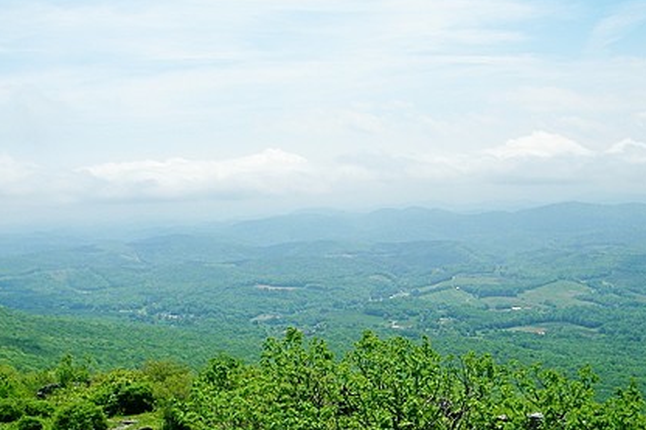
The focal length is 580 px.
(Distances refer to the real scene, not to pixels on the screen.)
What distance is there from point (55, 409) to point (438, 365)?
62.0 feet

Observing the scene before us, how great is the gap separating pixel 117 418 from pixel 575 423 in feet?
71.0

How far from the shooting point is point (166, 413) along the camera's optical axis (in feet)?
78.3

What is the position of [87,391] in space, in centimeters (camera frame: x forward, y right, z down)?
(3010, -1237, 938)

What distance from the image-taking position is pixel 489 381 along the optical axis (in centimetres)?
1869

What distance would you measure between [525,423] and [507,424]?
3.24 feet

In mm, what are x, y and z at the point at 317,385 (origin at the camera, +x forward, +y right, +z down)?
(19745, -184, 5948)

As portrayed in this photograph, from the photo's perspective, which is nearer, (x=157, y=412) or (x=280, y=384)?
(x=280, y=384)

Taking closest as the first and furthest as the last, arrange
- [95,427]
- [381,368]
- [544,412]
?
[544,412] → [381,368] → [95,427]

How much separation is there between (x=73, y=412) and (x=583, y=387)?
20.2 m

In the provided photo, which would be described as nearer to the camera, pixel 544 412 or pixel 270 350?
pixel 544 412

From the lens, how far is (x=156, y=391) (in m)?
29.5

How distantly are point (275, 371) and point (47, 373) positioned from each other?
74.4 ft

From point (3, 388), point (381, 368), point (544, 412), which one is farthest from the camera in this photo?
point (3, 388)

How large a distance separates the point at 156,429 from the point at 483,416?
14.7 meters

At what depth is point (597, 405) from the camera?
1673cm

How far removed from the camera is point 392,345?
2033 cm

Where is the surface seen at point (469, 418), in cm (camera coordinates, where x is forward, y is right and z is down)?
(1793, 463, 646)

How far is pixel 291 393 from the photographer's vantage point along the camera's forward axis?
1970 centimetres

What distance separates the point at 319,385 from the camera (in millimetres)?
19745

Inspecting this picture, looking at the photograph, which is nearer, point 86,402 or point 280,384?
point 280,384

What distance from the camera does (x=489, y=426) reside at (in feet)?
58.6

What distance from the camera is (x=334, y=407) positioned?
1881 centimetres
